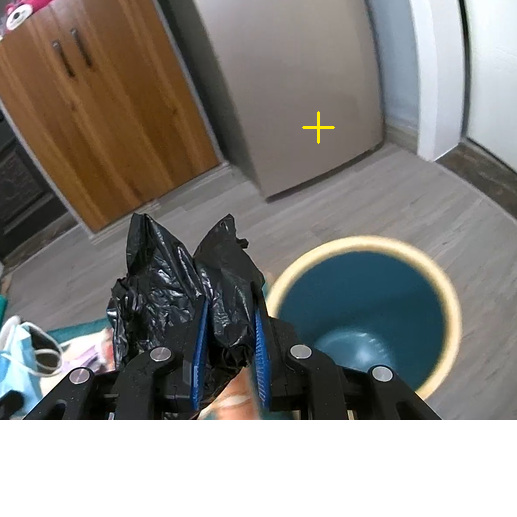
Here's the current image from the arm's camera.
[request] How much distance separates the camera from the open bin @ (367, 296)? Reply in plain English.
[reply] In camera coordinates, the open bin @ (367, 296) has a depth of 16.8 in.
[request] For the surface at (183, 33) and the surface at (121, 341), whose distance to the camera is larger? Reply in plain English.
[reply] Between the surface at (121, 341) and the surface at (183, 33), the one that lies farther from the camera is the surface at (183, 33).
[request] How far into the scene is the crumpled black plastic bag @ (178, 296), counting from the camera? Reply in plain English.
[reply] The crumpled black plastic bag @ (178, 296) has a depth from the camera of 4.4 in.
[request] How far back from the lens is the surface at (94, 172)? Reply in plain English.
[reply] The camera sees the surface at (94, 172) at a depth of 31.8 in.
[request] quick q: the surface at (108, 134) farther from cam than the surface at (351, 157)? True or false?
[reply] False
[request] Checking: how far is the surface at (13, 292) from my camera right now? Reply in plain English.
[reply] The image puts the surface at (13, 292) at a depth of 36.6 in.
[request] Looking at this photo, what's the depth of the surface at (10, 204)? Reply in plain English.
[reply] The surface at (10, 204) has a depth from the camera of 42.0 in.
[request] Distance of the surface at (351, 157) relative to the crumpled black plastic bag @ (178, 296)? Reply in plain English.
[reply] Straight-line distance, the crumpled black plastic bag @ (178, 296) to the surface at (351, 157): 37.4 in.
